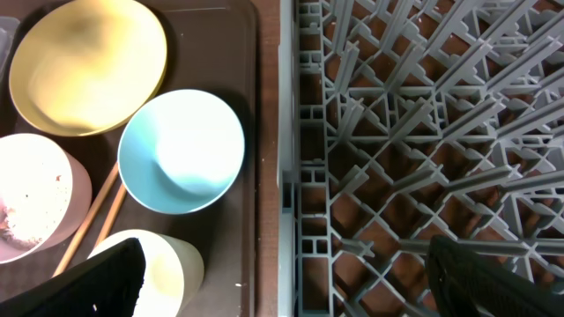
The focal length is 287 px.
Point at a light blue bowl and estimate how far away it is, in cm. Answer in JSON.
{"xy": [180, 151], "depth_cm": 30.5}
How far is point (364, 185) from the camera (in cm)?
28.5
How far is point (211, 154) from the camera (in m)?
0.303
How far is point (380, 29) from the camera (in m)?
0.331
